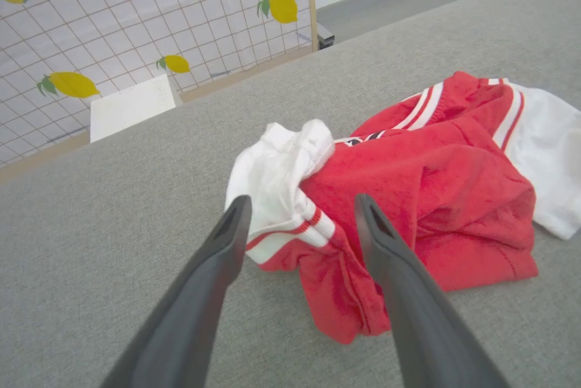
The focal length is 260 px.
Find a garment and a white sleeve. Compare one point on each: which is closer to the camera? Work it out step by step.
Garment: at (466, 240), depth ~ 16.4 cm
White sleeve: at (559, 154), depth ~ 21.0 cm
Compare the depths: 16.4 < 21.0
Answer: garment
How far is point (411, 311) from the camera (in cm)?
6.2
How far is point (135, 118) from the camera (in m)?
0.647
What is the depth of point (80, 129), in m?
0.750
